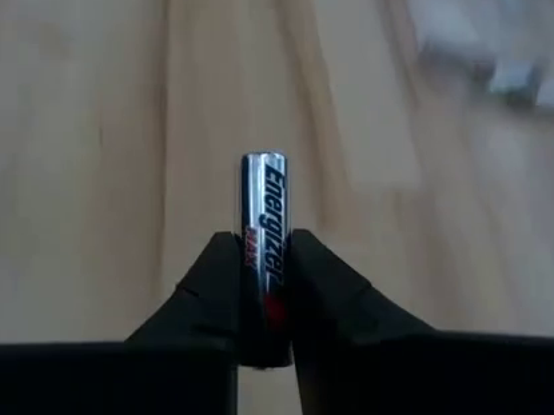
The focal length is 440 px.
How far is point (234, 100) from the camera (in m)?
0.218
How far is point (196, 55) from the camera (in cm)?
22.9
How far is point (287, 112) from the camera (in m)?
0.219
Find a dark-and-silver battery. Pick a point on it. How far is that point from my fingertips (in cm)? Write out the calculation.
Where the fingertips would meet: pixel (256, 250), depth ≈ 10.9 cm
Dark-and-silver battery: pixel (264, 183), depth ≈ 9.7 cm
Forward = object depth − fingertip depth = 9.7 − 10.9 = -1.2 cm
Right of the fingertips ≈ 0.1 cm
Down from the fingertips ≈ -1.7 cm
Total distance = √(forward² + right² + down²) = √((-1.2)² + 0.1² + (-1.7)²) = 2.1 cm
